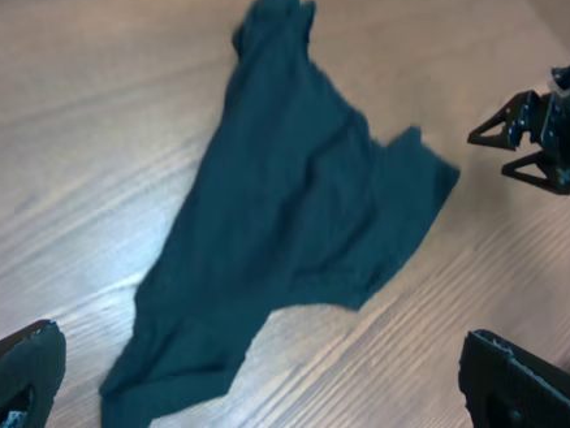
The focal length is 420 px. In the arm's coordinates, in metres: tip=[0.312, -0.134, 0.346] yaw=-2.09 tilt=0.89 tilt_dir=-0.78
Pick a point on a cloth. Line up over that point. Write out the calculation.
Cloth: pixel (311, 206)
Where the gripper would land: (152, 363)
Gap right in the picture ≈ 0.171 m
Gap up in the picture ≈ 0.181 m
Picture right, in the arm's axes = (cos(yaw), sin(yaw)) = (cos(-2.09), sin(-2.09)) = (-0.496, -0.868)
Picture up, in the arm's axes = (-sin(yaw), cos(yaw)) = (0.868, -0.496)
Move = gap right × picture right + gap up × picture up = 0.171 × (-0.496, -0.868) + 0.181 × (0.868, -0.496) = (0.072, -0.238) m
New position = tip + move = (0.312, -0.134) + (0.072, -0.238) = (0.384, -0.372) m
Distance to move = √(0.072² + (-0.238)²) = 0.249 m
Lined up before the move (within 0.02 m)? 0.249 ≥ 0.02, so no
